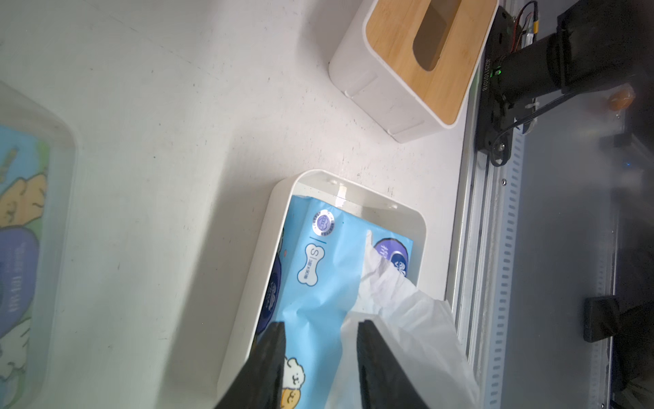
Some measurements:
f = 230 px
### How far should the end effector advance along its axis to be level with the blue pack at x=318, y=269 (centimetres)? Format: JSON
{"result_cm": 5}

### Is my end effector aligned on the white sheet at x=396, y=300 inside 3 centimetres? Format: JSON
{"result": false}

